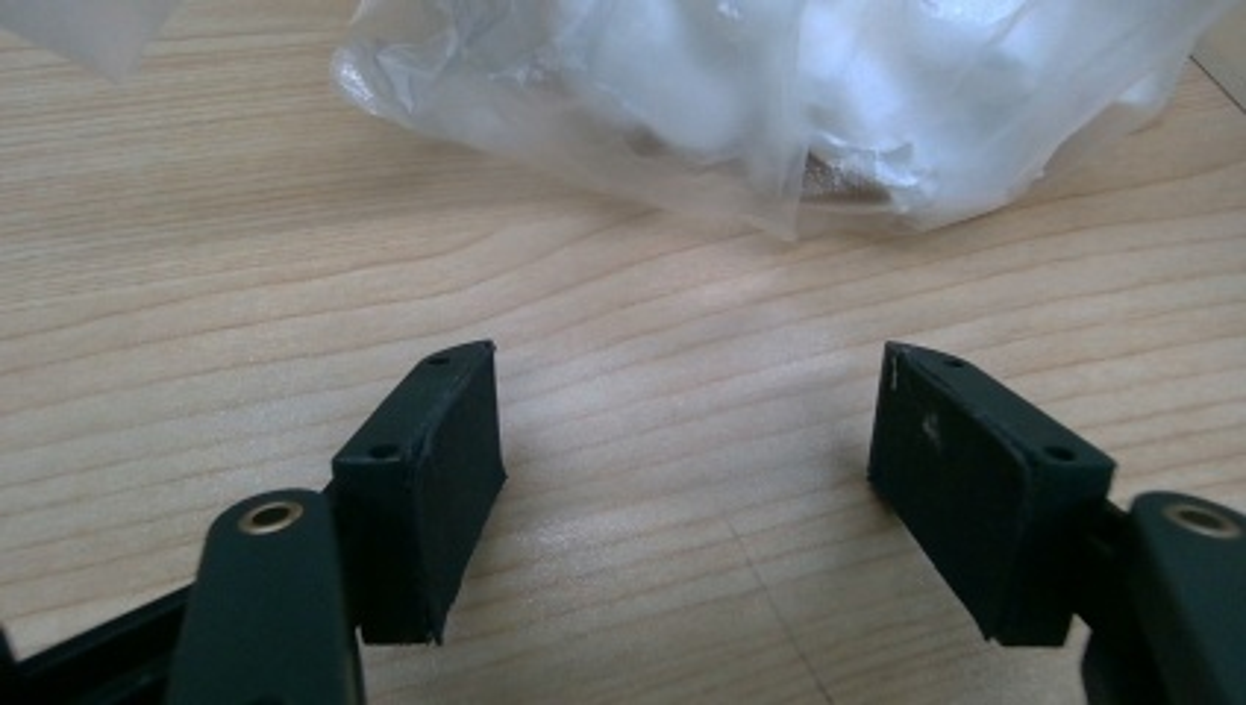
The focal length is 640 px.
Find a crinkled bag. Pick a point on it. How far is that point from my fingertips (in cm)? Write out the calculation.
Where the fingertips would meet: at (677, 395), depth ≈ 11.4 cm
Crinkled bag: at (803, 116), depth ≈ 11.0 cm
Forward = object depth - fingertip depth = 11.0 - 11.4 = -0.4 cm
Right of the fingertips ≈ 2.1 cm
Down from the fingertips ≈ -4.8 cm
Straight-line distance = sqrt(forward^2 + right^2 + down^2) = sqrt((-0.4)^2 + 2.1^2 + (-4.8)^2) = 5.3 cm
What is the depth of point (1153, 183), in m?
0.141
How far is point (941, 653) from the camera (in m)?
0.094
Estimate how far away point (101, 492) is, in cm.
10.5
